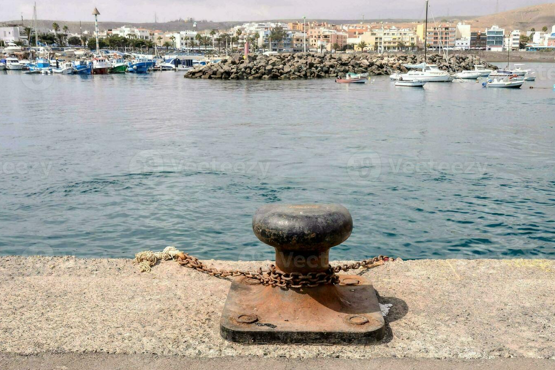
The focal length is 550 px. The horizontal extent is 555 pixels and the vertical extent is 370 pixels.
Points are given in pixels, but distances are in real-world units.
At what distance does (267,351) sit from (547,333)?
1.79 m

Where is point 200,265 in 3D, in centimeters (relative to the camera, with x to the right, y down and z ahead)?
(-66, 69, 474)

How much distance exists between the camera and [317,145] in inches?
788

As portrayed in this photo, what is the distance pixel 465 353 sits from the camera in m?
3.27

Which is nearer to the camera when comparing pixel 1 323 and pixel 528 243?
pixel 1 323

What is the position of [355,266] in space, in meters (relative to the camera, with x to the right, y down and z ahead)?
(0.66, 0.69, 4.62)

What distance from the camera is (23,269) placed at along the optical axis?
482 centimetres

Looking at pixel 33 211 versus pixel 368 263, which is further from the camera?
pixel 33 211

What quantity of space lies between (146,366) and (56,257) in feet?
7.82

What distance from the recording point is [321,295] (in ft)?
12.3

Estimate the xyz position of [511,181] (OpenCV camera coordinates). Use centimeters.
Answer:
(601, -9, 1407)

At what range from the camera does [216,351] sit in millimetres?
3319

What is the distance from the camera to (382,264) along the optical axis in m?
4.97

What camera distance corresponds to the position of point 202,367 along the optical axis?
314 cm

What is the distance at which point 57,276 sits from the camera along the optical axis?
15.3 feet

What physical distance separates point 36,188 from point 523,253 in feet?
36.3

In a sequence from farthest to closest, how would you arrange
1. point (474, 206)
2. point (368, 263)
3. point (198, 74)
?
point (198, 74) > point (474, 206) > point (368, 263)

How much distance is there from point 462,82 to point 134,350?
230 feet

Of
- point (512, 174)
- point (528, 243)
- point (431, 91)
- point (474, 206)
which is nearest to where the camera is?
point (528, 243)

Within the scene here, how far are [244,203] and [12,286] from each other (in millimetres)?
7644

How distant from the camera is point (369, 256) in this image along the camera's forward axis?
28.6 ft

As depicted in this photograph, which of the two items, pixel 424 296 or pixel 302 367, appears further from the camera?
pixel 424 296

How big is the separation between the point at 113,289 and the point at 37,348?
1.00 meters
